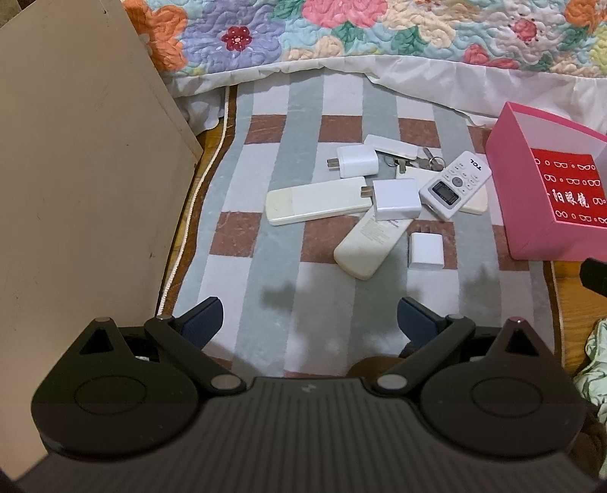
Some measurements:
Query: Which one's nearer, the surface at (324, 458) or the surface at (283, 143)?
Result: It's the surface at (324, 458).
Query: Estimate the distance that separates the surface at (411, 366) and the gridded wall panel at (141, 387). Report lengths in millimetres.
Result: I don't see a gridded wall panel.
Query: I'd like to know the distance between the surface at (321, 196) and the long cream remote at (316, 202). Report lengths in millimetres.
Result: About 11 millimetres, straight-line.
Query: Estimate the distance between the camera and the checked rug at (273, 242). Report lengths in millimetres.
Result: Somewhere near 376 millimetres.
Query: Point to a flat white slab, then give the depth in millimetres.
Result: (390, 146), 409 millimetres
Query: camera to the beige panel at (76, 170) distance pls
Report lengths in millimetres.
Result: It's about 215 millimetres away.
